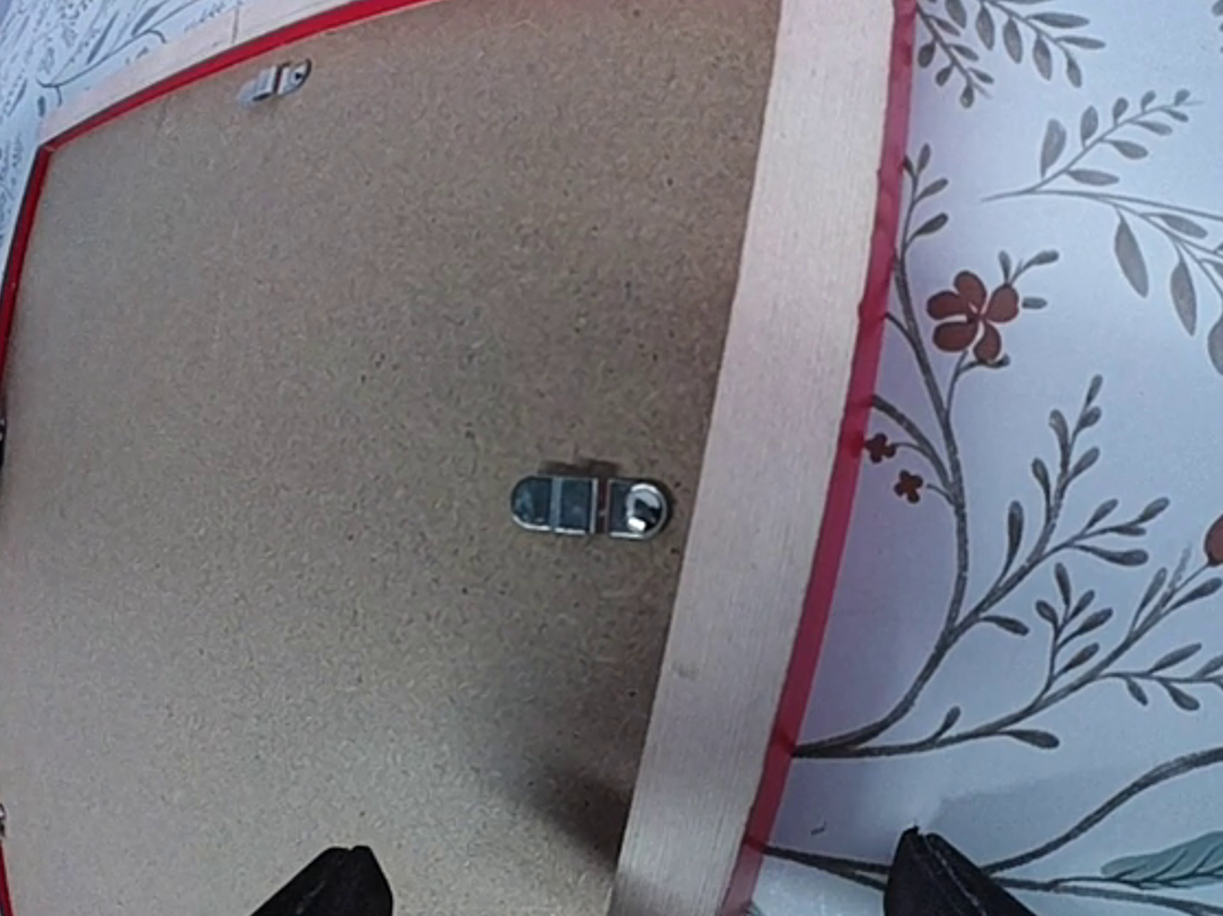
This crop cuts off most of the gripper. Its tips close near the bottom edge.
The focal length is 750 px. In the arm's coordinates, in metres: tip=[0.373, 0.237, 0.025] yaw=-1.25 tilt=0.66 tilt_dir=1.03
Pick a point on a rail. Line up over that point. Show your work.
Rail: pixel (761, 489)
Going straight down, the gripper lands at: (645, 877)
Gap right in the picture: about 0.017 m
Gap up in the picture: about 0.054 m
Picture right, in the arm's axes = (cos(yaw), sin(yaw)) = (cos(-1.25), sin(-1.25)) = (0.315, -0.949)
Picture up, in the arm's axes = (-sin(yaw), cos(yaw)) = (0.949, 0.315)
Move = gap right * picture right + gap up * picture up = 0.017 * (0.315, -0.949) + 0.054 * (0.949, 0.315) = (0.057, 0.001) m
Goal = tip + move = (0.373, 0.237) + (0.057, 0.001) = (0.430, 0.238) m
Distance to move = sqrt(0.057^2 + 0.001^2) = 0.057 m
Lined up before the move (within 0.02 m)? 0.057 >= 0.02, so no
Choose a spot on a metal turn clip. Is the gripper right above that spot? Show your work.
Metal turn clip: pixel (595, 502)
Going straight down, the gripper lands at: (645, 877)
Gap right in the picture: about -0.010 m
Gap up in the picture: about 0.054 m
Picture right, in the arm's axes = (cos(yaw), sin(yaw)) = (cos(-1.25), sin(-1.25)) = (0.315, -0.949)
Picture up, in the arm's axes = (-sin(yaw), cos(yaw)) = (0.949, 0.315)
Move = gap right * picture right + gap up * picture up = -0.010 * (0.315, -0.949) + 0.054 * (0.949, 0.315) = (0.048, 0.027) m
Goal = tip + move = (0.373, 0.237) + (0.048, 0.027) = (0.421, 0.264) m
Distance to move = sqrt(0.048^2 + 0.027^2) = 0.055 m
Lined up (within 0.02 m)? 0.055 >= 0.02, so no
